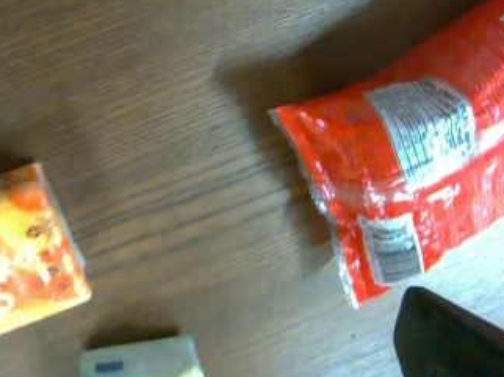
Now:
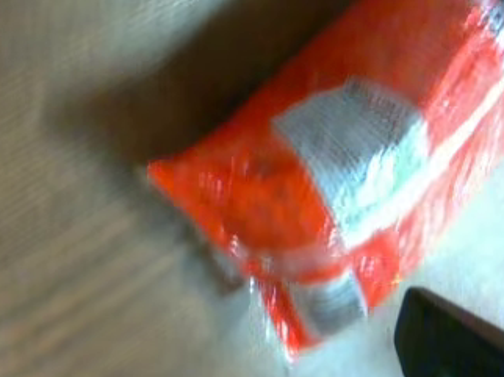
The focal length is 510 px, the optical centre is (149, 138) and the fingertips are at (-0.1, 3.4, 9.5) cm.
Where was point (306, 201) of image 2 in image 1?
[380, 146]
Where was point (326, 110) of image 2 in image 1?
[402, 91]
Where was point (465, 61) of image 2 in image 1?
out of view
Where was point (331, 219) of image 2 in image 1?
[396, 163]
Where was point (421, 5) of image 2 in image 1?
[481, 34]
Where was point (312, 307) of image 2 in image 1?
[378, 242]
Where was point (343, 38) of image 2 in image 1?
[424, 53]
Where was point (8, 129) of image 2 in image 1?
[192, 76]
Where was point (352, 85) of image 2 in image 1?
[424, 80]
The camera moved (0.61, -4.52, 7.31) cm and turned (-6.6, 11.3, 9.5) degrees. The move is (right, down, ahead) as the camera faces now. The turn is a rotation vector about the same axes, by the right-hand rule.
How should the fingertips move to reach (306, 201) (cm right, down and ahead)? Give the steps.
Same point in image 1: (380, 146)
Lens distortion: small
Corrected for the turn = (380, 146) rotated by (6.6, -11.3, -9.5) degrees = (263, 60)
Parallax in y = 60 - 201 = -141 px
Pixels from centre = 60 - 138 = -78 px
Depth = (focal length * move down - pixels from centre * move ahead) / parallax = (510 * (-4.52) - (-78) * 7.31) / (-141) = (-2305.2 - (-570.18)) / (-141) = -1735.02 / (-141) = 12.3 cm
Right of the camera = (x - centre x) * depth / focal length = (306 - 149) * 12.3 / 510 = 3.8 cm
Down from the camera = (y - centre y) * depth / focal length = (201 - 138) * 12.3 / 510 = 1.5 cm
Offset = (right, down, depth) - fingertips = (3.8, 1.5, 12.3) - (-0.1, 3.4, 9.5) = (3.9, -1.9, 2.8) cm
Between the fingers? no
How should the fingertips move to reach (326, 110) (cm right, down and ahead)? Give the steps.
Same point in image 1: (402, 91)
Lens distortion: small
Corrected for the turn = (402, 91) rotated by (6.6, -11.3, -9.5) degrees = (276, 5)
Parallax in y = 5 - 110 = -105 px
Pixels from centre = 5 - 138 = -133 px
Depth = (focal length * move down - pixels from centre * move ahead) / parallax = (510 * (-4.52) - (-133) * 7.31) / (-105) = (-2305.2 - (-972.23)) / (-105) = -1332.97 / (-105) = 12.7 cm
Right of the camera = (x - centre x) * depth / focal length = (326 - 149) * 12.7 / 510 = 4.4 cm
Down from the camera = (y - centre y) * depth / focal length = (110 - 138) * 12.7 / 510 = -0.7 cm
Offset = (right, down, depth) - fingertips = (4.4, -0.7, 12.7) - (-0.1, 3.4, 9.5) = (4.5, -4.1, 3.2) cm
Between the fingers? no
